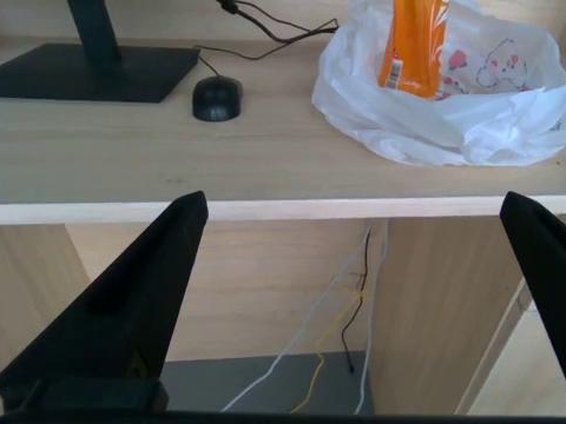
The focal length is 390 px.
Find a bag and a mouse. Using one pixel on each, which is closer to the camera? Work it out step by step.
Bag: at (508, 116), depth ≈ 25.9 cm
Mouse: at (217, 93), depth ≈ 41.0 cm
Compare the depths: 25.9 < 41.0
Closer to the camera: bag
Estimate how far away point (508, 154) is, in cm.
33.4
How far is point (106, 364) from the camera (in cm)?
7.1
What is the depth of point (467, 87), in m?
0.507
